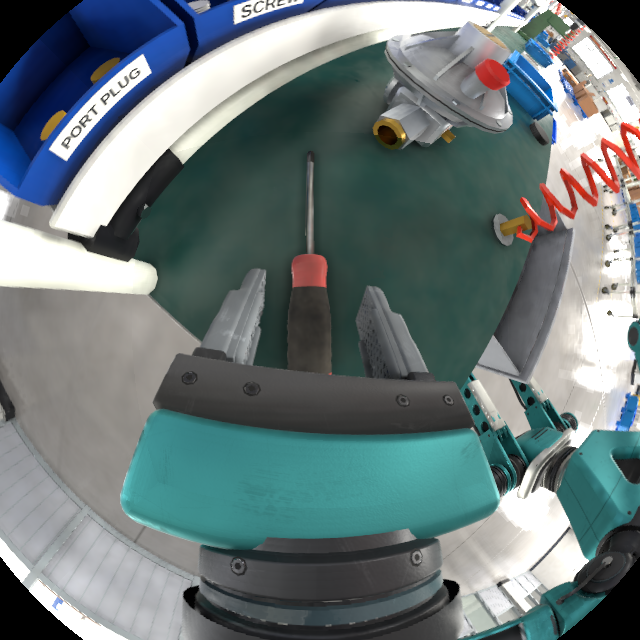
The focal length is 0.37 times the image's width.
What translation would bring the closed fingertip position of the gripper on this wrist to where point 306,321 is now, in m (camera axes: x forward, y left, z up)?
(0.009, 0.005, -0.016)

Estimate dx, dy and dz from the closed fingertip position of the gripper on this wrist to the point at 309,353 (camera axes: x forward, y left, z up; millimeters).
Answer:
(8, 3, -38)

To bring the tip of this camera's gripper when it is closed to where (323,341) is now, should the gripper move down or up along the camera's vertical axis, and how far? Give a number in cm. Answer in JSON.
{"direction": "down", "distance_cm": 3.0}

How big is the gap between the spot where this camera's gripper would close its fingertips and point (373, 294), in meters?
0.038

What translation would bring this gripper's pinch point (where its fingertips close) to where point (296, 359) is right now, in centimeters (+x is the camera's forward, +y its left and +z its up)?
(0.9, 1.2, -4.2)

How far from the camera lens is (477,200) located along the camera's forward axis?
0.207 meters

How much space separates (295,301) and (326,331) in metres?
0.030

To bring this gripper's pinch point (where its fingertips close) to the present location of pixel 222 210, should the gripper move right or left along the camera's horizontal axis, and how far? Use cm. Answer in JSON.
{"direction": "left", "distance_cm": 7.8}

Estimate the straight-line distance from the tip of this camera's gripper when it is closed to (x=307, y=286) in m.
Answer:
0.015

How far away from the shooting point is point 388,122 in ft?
0.489

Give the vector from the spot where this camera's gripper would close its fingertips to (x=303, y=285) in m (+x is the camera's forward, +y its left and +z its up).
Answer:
(0.012, 0.007, 0.009)

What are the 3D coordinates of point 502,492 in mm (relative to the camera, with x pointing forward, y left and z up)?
(289, -364, -344)

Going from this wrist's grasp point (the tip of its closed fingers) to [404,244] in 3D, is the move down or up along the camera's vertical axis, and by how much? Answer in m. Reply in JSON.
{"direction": "up", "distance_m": 0.052}

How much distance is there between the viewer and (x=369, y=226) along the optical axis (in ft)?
0.631

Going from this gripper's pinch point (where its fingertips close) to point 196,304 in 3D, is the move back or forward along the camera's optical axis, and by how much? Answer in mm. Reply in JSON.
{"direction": "forward", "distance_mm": 25}

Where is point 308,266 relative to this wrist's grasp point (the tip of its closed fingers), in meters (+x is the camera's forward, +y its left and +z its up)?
(0.011, 0.004, 0.022)

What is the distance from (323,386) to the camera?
65 millimetres

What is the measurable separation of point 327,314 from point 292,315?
0.024 m

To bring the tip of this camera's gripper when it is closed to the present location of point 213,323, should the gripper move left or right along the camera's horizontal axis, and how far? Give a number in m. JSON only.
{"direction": "left", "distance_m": 0.040}

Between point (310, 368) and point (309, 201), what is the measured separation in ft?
0.416
